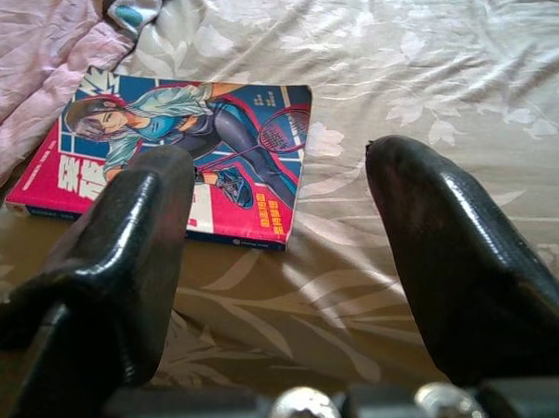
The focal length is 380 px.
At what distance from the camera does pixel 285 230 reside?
251mm

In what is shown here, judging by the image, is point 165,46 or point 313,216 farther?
point 165,46

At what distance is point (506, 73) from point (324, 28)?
0.195 metres

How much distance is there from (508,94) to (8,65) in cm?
46.4

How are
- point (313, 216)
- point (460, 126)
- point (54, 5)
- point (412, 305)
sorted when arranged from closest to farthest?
point (412, 305)
point (313, 216)
point (460, 126)
point (54, 5)

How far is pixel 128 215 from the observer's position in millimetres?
61

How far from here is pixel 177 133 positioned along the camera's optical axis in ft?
0.990

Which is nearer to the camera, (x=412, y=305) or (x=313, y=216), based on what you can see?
(x=412, y=305)

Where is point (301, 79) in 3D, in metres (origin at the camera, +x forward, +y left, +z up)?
(0.357, -0.021, 0.127)

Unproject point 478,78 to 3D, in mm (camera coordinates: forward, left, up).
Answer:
(351, -193, 127)

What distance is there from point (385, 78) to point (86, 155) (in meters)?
0.279

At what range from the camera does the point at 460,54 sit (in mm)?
374

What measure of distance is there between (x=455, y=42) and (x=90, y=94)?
373 mm

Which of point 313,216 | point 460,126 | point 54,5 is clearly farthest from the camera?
point 54,5

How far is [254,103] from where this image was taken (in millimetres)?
314

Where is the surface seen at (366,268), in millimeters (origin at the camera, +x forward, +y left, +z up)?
(254, -59, -42)

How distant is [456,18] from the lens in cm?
41.6

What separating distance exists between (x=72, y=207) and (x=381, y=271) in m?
0.223

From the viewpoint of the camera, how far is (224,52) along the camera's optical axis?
0.382 m

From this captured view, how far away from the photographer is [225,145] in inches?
11.57

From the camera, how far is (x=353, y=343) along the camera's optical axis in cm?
26.7

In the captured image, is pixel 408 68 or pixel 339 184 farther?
pixel 408 68

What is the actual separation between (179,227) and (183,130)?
0.239m
